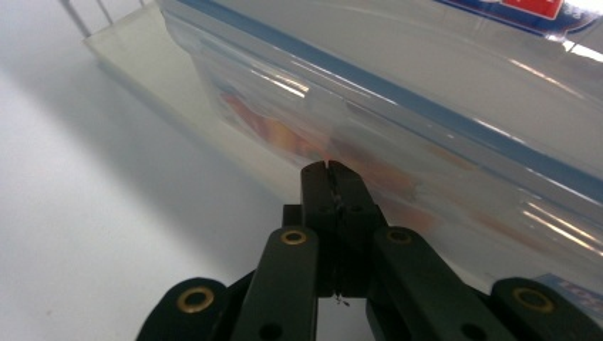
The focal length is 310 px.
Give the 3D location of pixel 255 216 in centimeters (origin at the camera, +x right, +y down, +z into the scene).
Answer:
(-2.1, 2.2, 14.3)

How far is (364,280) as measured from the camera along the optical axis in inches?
3.01

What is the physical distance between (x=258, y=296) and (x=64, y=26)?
25.1 centimetres

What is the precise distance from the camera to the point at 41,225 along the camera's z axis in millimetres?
141

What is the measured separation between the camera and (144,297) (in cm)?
12.6

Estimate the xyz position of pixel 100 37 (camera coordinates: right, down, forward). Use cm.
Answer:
(-13.4, -8.8, 20.4)

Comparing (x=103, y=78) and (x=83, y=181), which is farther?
(x=103, y=78)

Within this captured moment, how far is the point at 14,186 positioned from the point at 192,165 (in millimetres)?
86

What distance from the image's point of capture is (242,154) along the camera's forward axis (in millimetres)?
160

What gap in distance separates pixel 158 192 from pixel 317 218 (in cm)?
10.3

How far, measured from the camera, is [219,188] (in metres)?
0.151

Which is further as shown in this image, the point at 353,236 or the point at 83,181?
the point at 83,181

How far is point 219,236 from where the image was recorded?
0.139 metres

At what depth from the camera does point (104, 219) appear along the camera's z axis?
0.468ft

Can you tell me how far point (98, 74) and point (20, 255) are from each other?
0.361 ft

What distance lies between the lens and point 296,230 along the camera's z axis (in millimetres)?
74

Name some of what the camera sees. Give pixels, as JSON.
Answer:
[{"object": "clear plastic box", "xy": [440, 134]}]

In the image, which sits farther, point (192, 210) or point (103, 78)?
point (103, 78)
